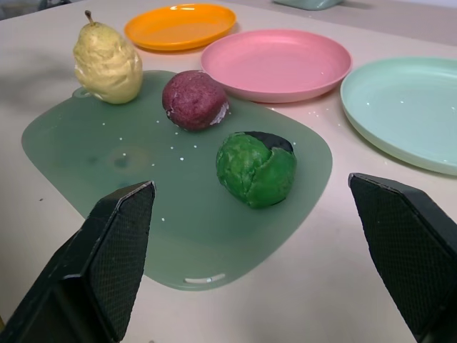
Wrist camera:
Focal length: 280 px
### The maroon-pink ball at (x=194, y=99): how wide? Answer in a sentence.
The estimated width of the maroon-pink ball at (x=194, y=99) is 6.0 cm.

### Looking at the picture, what's the actual width of the green ball at (x=255, y=162)? Answer in a sentence.
The physical width of the green ball at (x=255, y=162) comes out to 5.9 cm.

### How far away does the pale yellow pear sit from the point where this was shot? Answer in a sentence.
In this image, the depth of the pale yellow pear is roughly 29.8 cm.

